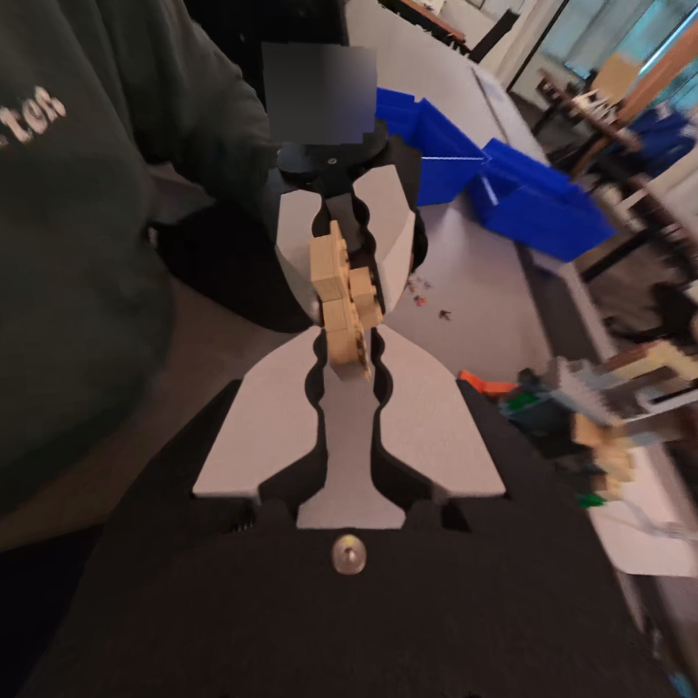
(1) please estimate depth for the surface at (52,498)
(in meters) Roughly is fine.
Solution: Depth: 0.18m.
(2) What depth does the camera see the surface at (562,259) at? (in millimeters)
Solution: About 710mm from the camera.
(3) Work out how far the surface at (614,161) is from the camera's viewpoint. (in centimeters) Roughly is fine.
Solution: It's roughly 320cm from the lens.
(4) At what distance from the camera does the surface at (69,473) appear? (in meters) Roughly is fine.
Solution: Its depth is about 0.19m.
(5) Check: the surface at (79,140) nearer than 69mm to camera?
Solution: No
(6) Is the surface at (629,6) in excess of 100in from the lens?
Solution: Yes
